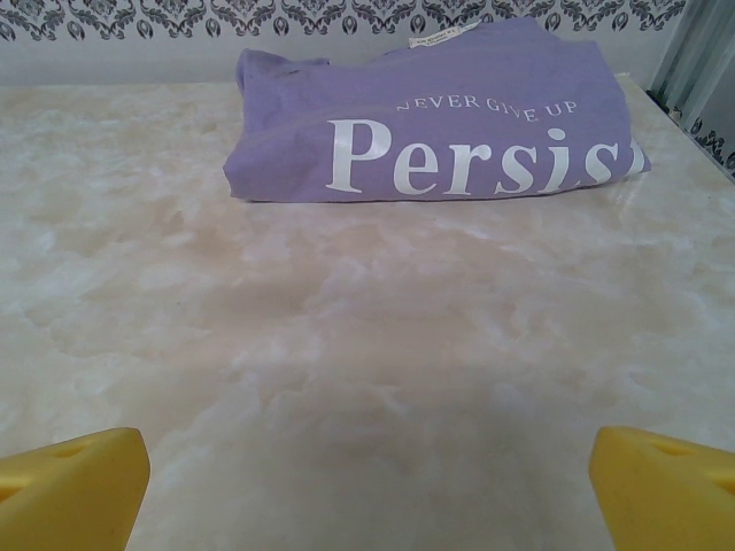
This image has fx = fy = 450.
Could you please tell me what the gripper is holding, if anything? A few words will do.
Nothing, it is empty.
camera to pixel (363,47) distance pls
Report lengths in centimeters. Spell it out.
Forty centimetres
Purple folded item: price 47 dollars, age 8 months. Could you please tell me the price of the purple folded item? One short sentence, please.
The purple folded item's price is 47 dollars.
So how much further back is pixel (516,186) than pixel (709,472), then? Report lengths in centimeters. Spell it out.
Twenty centimetres
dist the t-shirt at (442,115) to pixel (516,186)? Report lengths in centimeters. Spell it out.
Six centimetres
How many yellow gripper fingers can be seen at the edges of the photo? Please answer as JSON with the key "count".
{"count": 2}
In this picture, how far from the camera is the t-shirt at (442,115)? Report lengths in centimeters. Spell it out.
Twenty-six centimetres
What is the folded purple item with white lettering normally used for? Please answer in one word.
Wearing
